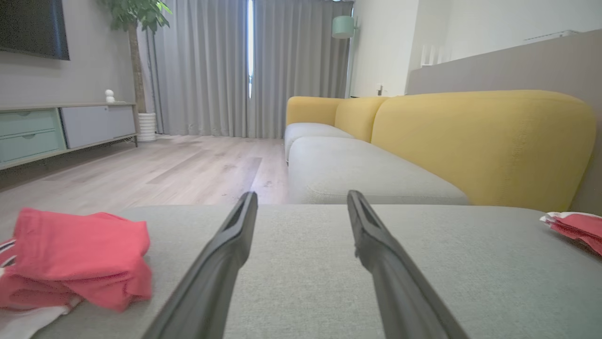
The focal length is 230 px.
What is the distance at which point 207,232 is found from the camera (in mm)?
369

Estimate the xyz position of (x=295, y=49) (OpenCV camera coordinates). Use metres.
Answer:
(-0.089, -1.941, 3.376)

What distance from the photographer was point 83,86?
2.177 m

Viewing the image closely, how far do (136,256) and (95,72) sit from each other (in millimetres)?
3149

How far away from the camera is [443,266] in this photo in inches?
12.05

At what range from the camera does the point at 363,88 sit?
2.776 m

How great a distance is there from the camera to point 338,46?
3.427 m

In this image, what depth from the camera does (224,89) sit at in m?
3.454

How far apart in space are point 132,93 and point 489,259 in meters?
3.812

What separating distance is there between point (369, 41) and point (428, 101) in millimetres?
1945

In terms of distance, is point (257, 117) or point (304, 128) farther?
point (257, 117)

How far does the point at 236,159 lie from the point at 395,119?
1548 mm

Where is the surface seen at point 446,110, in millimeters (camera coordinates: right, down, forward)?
(610, -292, 951)

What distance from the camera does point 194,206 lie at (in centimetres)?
46.0

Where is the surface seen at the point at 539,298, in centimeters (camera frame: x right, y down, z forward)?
(28.8, 14.3, 26.1)

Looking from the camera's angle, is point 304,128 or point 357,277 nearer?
point 357,277

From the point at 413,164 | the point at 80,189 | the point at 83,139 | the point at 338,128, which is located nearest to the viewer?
the point at 413,164

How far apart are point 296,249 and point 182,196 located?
1296 mm

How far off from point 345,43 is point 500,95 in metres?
3.224

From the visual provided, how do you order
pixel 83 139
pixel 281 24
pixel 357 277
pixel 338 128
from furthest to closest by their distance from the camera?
pixel 281 24 > pixel 338 128 > pixel 83 139 > pixel 357 277

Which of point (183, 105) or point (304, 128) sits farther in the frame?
point (183, 105)

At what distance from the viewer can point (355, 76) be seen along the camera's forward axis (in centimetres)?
312.8

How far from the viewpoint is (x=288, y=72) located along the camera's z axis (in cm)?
346.6
